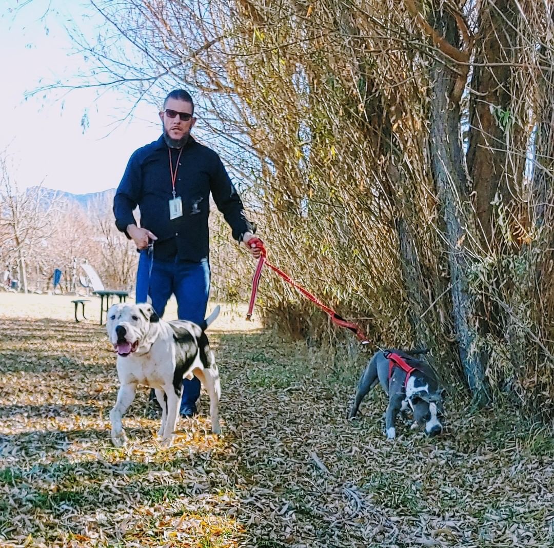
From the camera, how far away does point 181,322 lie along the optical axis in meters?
4.43

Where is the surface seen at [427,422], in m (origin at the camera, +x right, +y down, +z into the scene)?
(1.10, 1.09, 4.76)

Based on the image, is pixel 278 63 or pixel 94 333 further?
pixel 94 333

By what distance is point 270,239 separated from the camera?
337 inches

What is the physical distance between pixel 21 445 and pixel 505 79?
425 centimetres

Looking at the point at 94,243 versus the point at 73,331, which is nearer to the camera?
the point at 73,331

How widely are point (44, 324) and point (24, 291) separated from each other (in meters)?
22.8

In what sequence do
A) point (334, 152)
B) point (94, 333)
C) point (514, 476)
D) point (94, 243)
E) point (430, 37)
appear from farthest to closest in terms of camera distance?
point (94, 243) → point (94, 333) → point (334, 152) → point (430, 37) → point (514, 476)

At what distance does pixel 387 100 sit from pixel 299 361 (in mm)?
3844

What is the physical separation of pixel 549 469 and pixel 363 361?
10.6 feet

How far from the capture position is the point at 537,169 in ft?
14.6

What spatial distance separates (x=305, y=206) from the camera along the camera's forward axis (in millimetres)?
7121

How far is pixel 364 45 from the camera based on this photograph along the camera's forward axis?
199 inches

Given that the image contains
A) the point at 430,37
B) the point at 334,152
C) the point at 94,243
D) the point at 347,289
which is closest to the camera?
the point at 430,37

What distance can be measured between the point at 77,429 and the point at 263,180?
4111 millimetres

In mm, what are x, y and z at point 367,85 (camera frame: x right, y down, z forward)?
(745, -1556, 5371)

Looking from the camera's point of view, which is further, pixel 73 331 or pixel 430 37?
pixel 73 331

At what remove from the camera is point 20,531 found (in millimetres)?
2807

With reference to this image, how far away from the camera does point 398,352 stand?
5.27m

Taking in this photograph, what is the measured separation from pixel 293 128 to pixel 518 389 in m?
3.37

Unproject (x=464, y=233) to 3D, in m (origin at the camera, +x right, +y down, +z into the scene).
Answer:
(1.44, -0.31, 5.00)

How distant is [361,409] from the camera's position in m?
5.68

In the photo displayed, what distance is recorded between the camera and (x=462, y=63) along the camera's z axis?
443cm
